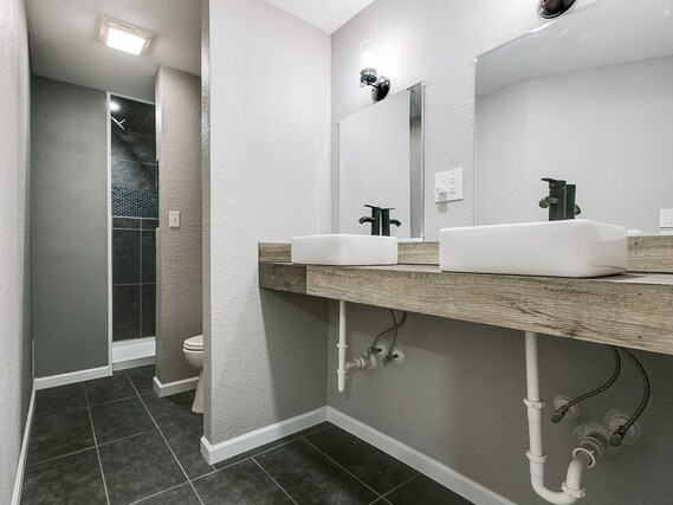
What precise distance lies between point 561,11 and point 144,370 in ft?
11.3

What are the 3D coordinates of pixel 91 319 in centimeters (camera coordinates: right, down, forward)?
(-192, 53, 263)

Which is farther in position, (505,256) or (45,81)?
(45,81)

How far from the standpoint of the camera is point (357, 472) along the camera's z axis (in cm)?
162

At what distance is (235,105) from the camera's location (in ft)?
5.59

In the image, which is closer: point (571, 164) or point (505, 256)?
point (505, 256)

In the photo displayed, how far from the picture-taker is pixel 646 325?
0.63m

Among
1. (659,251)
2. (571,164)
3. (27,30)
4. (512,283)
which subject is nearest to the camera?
(512,283)

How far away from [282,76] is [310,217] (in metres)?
0.79

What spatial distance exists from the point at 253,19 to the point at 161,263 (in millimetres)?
1630

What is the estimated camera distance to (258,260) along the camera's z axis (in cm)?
180

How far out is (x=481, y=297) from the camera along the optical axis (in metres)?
0.86

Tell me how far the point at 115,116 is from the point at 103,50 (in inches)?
43.6

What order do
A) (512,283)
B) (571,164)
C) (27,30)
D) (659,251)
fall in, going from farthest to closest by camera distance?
(27,30)
(571,164)
(659,251)
(512,283)

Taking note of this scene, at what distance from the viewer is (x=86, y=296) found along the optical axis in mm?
2612

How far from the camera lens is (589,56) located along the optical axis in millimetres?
1162

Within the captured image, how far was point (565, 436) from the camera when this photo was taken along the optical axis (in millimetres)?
1194

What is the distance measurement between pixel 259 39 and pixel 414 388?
191 centimetres

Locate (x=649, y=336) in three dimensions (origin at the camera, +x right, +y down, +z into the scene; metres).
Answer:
(0.54, 0.15, 0.63)

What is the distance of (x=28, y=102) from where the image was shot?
2051mm

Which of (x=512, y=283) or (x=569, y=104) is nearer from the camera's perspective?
(x=512, y=283)

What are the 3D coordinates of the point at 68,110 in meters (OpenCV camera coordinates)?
(-2.03, -1.07, 2.54)

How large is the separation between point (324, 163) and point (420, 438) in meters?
1.55
